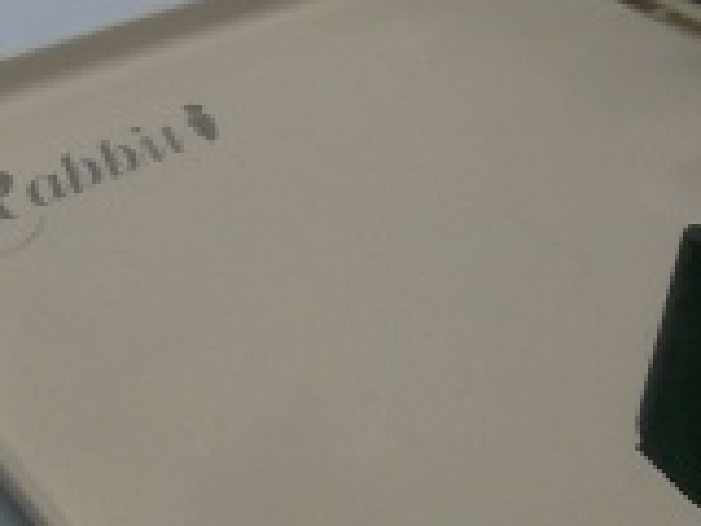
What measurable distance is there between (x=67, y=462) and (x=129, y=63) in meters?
0.163

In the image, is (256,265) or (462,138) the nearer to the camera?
(256,265)

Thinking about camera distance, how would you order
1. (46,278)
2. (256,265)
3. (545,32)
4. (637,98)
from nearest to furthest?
(46,278)
(256,265)
(637,98)
(545,32)

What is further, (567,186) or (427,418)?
(567,186)

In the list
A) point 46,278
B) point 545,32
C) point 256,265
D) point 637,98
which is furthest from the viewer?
point 545,32

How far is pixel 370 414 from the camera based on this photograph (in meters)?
0.220

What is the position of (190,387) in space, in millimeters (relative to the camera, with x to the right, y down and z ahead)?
(-36, 28, 212)

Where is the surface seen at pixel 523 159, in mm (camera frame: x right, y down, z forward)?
(51, -32, 316)

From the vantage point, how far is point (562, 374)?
0.245 meters

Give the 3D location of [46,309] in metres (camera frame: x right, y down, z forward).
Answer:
(-0.073, 0.011, 0.220)

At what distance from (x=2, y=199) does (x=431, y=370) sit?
120 mm

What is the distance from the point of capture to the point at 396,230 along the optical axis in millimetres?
275

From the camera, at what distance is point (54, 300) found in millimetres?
223

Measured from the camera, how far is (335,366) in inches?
9.01

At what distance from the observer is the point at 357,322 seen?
0.242 metres

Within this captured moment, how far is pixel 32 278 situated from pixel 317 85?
135 mm

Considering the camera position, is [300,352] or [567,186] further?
[567,186]

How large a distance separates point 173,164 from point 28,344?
0.083 metres

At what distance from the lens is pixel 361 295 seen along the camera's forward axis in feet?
0.820

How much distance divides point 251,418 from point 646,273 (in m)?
0.127

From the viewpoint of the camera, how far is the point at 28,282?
22.5 centimetres

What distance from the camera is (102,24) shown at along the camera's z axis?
0.336m

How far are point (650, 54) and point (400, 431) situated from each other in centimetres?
23.0
